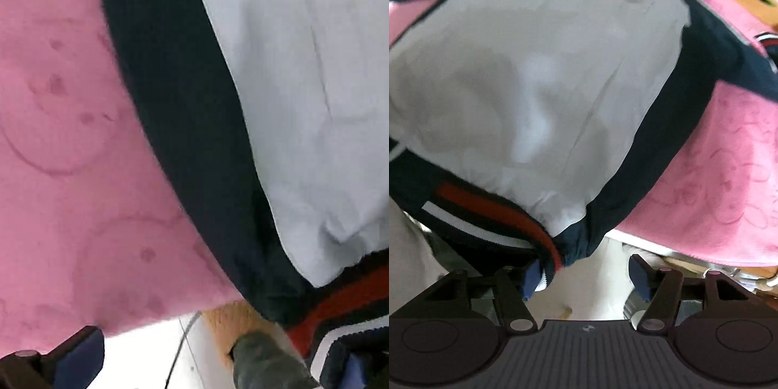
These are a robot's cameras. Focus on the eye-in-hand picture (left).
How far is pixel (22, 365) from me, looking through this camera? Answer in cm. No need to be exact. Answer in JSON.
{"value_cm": 9}
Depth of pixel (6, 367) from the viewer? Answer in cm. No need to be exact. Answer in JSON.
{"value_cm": 8}
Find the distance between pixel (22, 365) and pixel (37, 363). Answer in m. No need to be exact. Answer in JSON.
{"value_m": 0.01}
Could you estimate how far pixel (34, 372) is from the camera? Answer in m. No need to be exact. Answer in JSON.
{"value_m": 0.08}
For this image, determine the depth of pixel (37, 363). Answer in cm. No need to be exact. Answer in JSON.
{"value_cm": 10}
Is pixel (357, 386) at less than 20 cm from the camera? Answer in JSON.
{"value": true}
